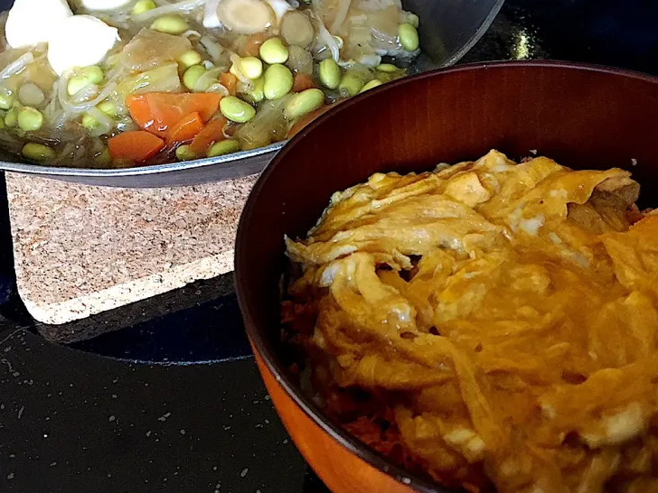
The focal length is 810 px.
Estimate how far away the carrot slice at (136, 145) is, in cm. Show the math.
Edges: (108, 147), (165, 143)
Actual span ≈ 2.3 cm
Span in pixels = sqrt((165 - 108)^2 + (147 - 143)^2) = 57 px
Distance = focal length * actual span / span in pixels = 810 * 2.3 / 57 = 32.7 cm
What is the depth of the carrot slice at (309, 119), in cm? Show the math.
Edges: (288, 137), (334, 103)
Actual span ≈ 2.3 cm
Span in pixels = sqrt((334 - 288)^2 + (137 - 103)^2) = 57 px
Distance = focal length * actual span / span in pixels = 810 * 2.3 / 57 = 32.7 cm
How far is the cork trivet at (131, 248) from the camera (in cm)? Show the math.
Edges: (4, 175), (258, 176)
Actual span ≈ 9.5 cm
Span in pixels = sqrt((258 - 4)^2 + (176 - 175)^2) = 254 px
Distance = focal length * actual span / span in pixels = 810 * 9.5 / 254 = 30.3 cm
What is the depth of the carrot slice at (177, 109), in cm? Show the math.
Edges: (127, 107), (218, 107)
Actual span ≈ 3.7 cm
Span in pixels = 218 - 127 = 91 px
Distance = focal length * actual span / span in pixels = 810 * 3.7 / 91 = 32.9 cm
